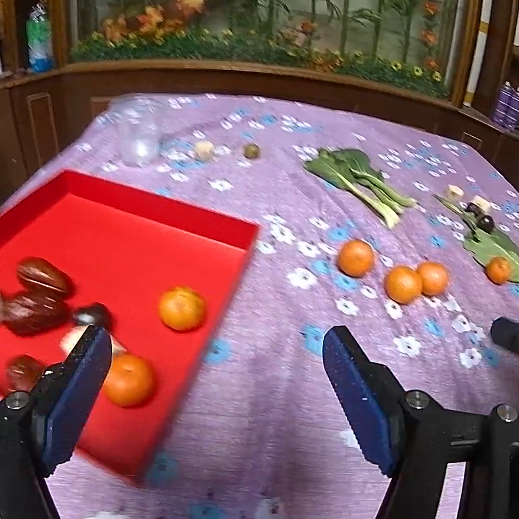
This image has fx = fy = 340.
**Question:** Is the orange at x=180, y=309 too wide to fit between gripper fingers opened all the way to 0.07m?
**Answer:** nope

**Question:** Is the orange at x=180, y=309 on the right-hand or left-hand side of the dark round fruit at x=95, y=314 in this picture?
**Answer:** right

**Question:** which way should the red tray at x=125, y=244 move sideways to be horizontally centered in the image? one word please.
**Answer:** right

